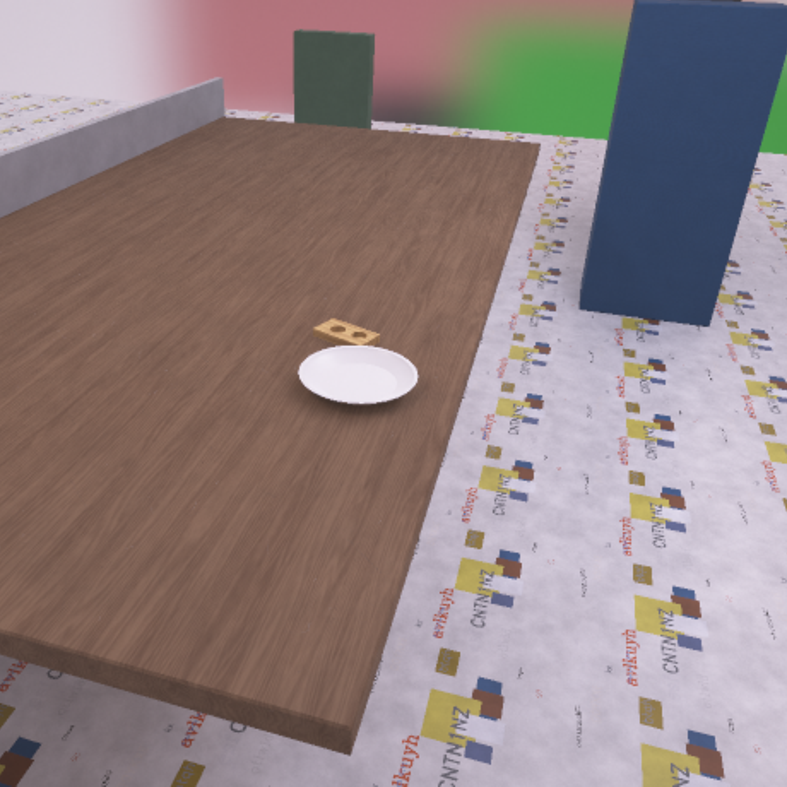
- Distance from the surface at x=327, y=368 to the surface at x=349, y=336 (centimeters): 8.3
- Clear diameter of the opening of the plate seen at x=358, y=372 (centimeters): 13.2
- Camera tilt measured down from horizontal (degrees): 30
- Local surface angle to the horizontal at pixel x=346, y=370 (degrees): 2
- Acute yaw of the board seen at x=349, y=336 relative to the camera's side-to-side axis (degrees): 34
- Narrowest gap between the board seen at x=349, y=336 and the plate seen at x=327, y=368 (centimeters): 1.3
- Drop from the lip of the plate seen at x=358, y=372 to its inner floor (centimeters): 1.3
